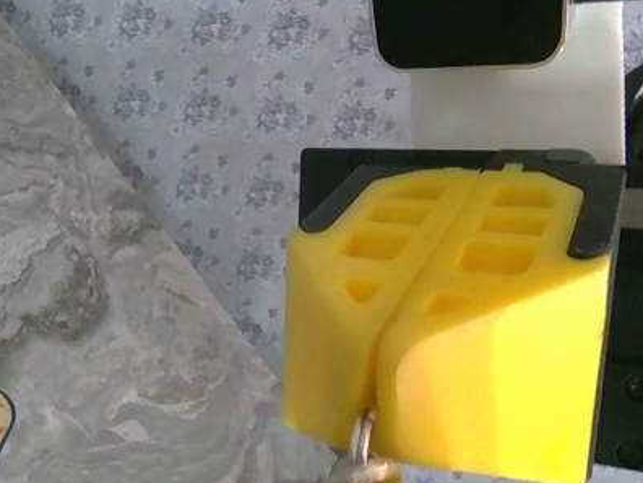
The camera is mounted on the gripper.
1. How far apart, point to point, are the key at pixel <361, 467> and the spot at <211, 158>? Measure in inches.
About 27.2 in apart.
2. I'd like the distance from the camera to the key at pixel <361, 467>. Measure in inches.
2.9 in or so.
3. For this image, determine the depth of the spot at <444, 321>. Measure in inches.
About 3.0 in.
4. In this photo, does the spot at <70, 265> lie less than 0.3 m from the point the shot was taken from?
Nope.
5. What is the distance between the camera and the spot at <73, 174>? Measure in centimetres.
Close to 63.5 cm.
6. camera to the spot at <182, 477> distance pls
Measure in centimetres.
Maybe 50.4 cm.
